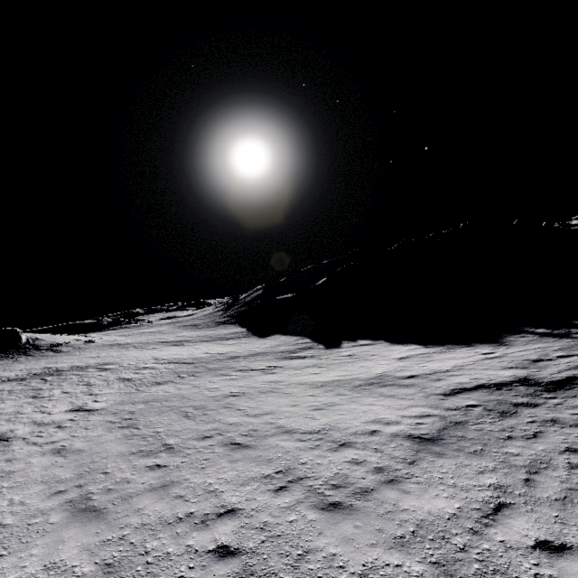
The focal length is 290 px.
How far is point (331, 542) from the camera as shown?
18.1 feet

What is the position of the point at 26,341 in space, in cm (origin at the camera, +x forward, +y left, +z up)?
(3766, 3418, -688)

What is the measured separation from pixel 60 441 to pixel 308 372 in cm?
1257

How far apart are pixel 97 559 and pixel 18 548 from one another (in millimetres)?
1882

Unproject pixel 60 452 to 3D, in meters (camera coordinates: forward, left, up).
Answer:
(9.88, 7.80, -5.57)

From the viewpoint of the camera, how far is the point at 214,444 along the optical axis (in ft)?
31.9

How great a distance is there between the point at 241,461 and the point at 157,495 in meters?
2.33

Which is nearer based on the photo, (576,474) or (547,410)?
(576,474)

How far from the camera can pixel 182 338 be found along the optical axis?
4475 centimetres

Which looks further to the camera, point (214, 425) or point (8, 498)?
point (214, 425)

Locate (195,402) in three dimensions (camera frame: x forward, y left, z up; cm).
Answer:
(1438, 465, -564)

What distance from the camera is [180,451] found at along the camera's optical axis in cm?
945

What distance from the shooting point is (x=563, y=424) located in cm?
909

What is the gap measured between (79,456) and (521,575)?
38.4ft

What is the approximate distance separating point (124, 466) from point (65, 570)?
11.7 ft

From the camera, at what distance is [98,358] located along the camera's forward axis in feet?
96.8

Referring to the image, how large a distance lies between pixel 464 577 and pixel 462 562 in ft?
0.99

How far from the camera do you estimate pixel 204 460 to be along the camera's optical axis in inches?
347

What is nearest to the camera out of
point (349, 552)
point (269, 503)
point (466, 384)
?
point (349, 552)

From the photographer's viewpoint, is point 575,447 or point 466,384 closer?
point 575,447

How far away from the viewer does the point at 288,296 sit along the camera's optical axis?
56312 mm

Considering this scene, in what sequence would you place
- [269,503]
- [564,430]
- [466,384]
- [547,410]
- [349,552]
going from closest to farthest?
1. [349,552]
2. [269,503]
3. [564,430]
4. [547,410]
5. [466,384]

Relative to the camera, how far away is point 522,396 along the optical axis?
37.2ft
